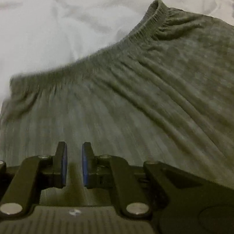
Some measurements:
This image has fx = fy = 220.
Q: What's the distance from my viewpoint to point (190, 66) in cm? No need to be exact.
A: Maybe 26 centimeters.
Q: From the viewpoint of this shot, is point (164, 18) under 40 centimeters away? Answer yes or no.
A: Yes.
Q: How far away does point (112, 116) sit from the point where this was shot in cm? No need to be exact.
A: About 22 centimeters from the camera.
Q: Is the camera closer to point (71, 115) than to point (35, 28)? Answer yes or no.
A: Yes.
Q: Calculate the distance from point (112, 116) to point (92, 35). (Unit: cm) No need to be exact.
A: Looks like 12 centimeters.
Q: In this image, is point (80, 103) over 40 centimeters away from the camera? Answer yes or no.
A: No.
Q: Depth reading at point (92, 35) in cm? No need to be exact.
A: It's 27 centimeters away.
